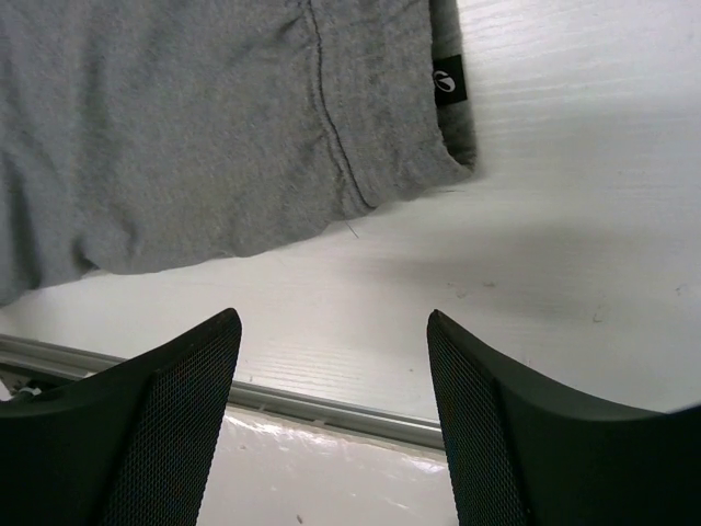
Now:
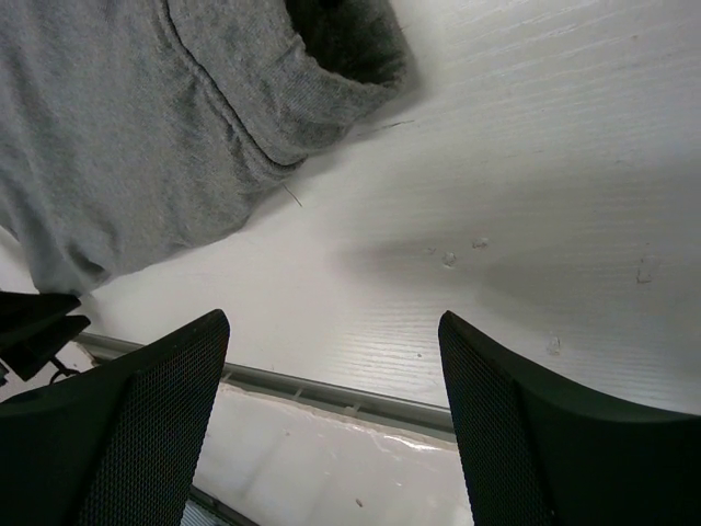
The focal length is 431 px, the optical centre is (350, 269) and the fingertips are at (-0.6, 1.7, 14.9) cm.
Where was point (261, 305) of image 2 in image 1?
[264, 317]
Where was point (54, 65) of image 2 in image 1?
[137, 80]
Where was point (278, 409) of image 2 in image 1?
[239, 422]
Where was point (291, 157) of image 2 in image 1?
[381, 202]
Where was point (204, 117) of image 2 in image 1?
[317, 160]
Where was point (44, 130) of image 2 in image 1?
[97, 131]
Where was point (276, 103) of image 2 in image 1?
[399, 166]
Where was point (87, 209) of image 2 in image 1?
[112, 208]
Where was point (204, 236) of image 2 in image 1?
[258, 249]
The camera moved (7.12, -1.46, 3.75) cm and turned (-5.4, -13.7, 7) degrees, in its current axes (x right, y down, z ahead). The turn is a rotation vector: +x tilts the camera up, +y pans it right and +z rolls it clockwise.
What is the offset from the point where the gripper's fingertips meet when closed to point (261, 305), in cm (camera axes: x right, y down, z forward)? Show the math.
Same point in image 1: (264, 317)
Lens distortion: small
Without the rotation = (264, 317) rotated by (5.4, 13.7, -7) degrees = (372, 279)
Parallax in x = 372 - 261 = 111 px
Pixels from centre = 372 - 350 = 22 px
Depth = (focal length * move right - pixels from centre * move ahead) / parallax = (431 * 7.12 - 22 * 3.75) / 111 = (3068.72 - 82.5) / 111 = 2986.22 / 111 = 26.9 cm
Right of the camera = (x - centre x) * depth / focal length = (261 - 350) * 26.9 / 431 = -5.6 cm
Down from the camera = (y - centre y) * depth / focal length = (305 - 269) * 26.9 / 431 = 2.2 cm
From the fingertips = (right, down, depth) - fingertips = (-5.6, 2.2, 26.9) - (-0.6, 1.7, 14.9) = (-5.0, 0.5, 12.0) cm
Between the fingers? no
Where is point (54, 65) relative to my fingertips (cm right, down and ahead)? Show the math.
Same point in image 1: (137, 80)
Lens distortion: small
Without the rotation = (137, 80) rotated by (5.4, 13.7, -7) degrees = (225, 70)
Parallax in x = 225 - 54 = 171 px
Pixels from centre = 225 - 350 = -125 px
Depth = (focal length * move right - pixels from centre * move ahead) / parallax = (431 * 7.12 - (-125) * 3.75) / 171 = (3068.72 - (-468.75)) / 171 = 3537.47 / 171 = 20.7 cm
Right of the camera ~ -14.5 cm
Down from the camera ~ -10.0 cm
From the fingertips = (right, down, depth) - fingertips = (-14.5, -10.0, 20.7) - (-0.6, 1.7, 14.9) = (-13.9, -11.7, 5.8) cm
Between the fingers? no
